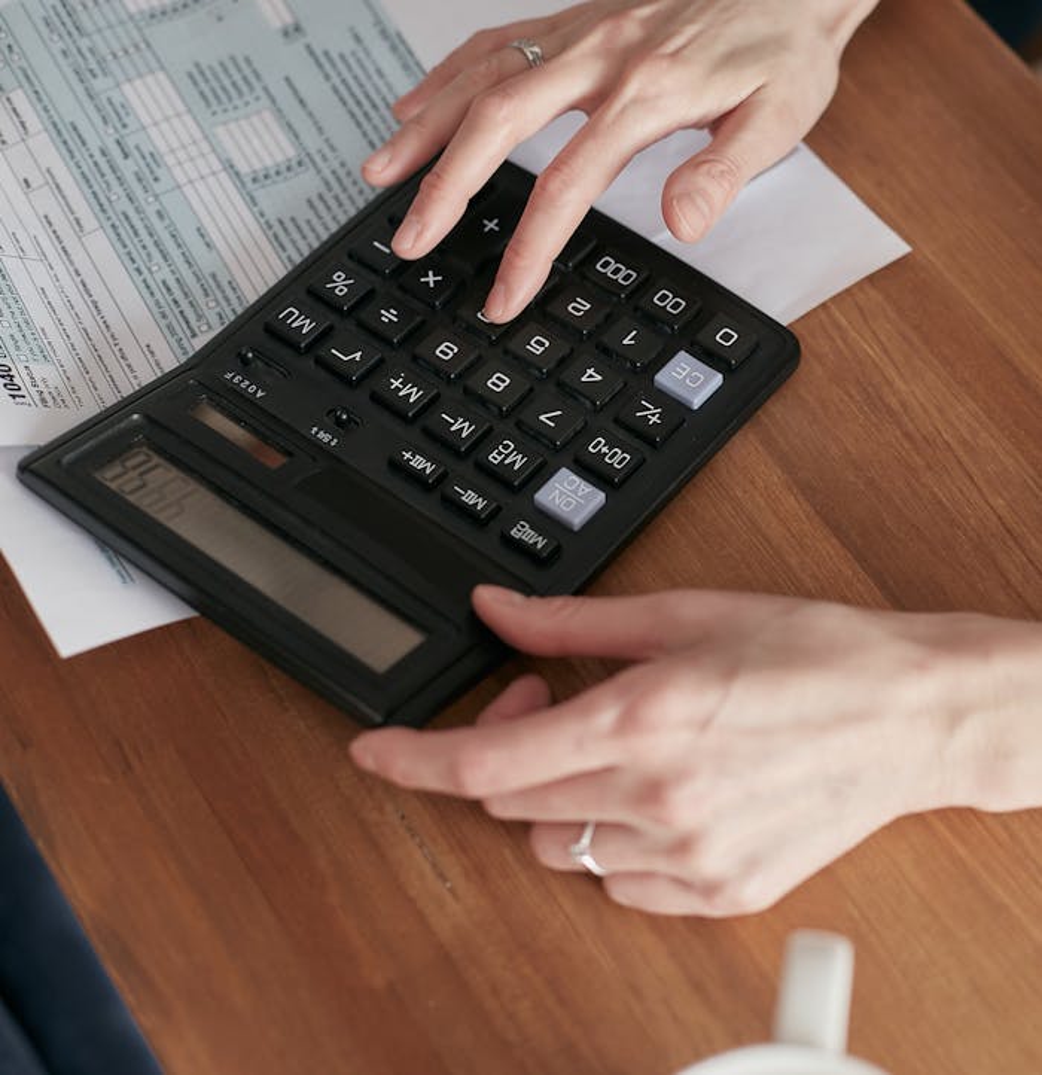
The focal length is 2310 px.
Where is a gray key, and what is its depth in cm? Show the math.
Position in the image: (569, 499)
Edges: (539, 490), (600, 508)
Size in pixels = √((600 − 539)² + (508 − 490)²) = 64 px
Real size ≈ 2.2 cm
Distance from the camera = focal length × real size / size in pixels = 2310 × 2.2 / 64 = 79.4 cm
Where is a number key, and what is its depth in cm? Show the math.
Position in the image: (551, 419)
Edges: (520, 414), (584, 425)
Size in pixels = √((584 − 520)² + (425 − 414)²) = 65 px
Real size ≈ 2.2 cm
Distance from the camera = focal length × real size / size in pixels = 2310 × 2.2 / 65 = 78.2 cm
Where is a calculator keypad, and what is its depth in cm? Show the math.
Position in the image: (508, 380)
Edges: (253, 349), (722, 393)
Size in pixels = √((722 − 253)² + (393 − 349)²) = 471 px
Real size ≈ 16.5 cm
Distance from the camera = focal length × real size / size in pixels = 2310 × 16.5 / 471 = 80.9 cm
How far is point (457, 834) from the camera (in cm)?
74.1
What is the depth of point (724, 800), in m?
0.714
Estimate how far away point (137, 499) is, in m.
0.773
